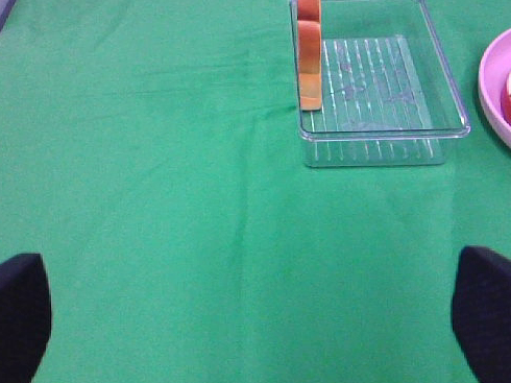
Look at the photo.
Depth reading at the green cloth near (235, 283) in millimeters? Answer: 383
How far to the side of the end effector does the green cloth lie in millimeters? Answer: 8 to the left
